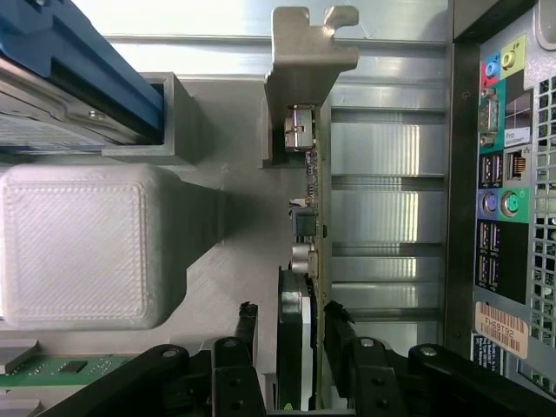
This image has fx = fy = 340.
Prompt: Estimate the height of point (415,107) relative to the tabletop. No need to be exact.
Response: Around 0 centimetres

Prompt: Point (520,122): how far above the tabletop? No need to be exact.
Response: Around 5 centimetres

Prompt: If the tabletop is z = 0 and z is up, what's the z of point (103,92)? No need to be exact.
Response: Around 9 centimetres

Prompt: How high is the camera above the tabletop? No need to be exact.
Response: Around 20 centimetres

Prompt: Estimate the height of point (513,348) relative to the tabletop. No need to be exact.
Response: Around 5 centimetres

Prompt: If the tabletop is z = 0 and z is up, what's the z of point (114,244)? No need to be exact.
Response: Around 14 centimetres

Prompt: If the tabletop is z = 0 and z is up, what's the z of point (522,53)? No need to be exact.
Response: Around 5 centimetres

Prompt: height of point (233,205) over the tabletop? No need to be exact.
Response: Around 0 centimetres

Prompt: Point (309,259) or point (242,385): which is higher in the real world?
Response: Point (242,385)

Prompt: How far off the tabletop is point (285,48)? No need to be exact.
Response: Around 12 centimetres

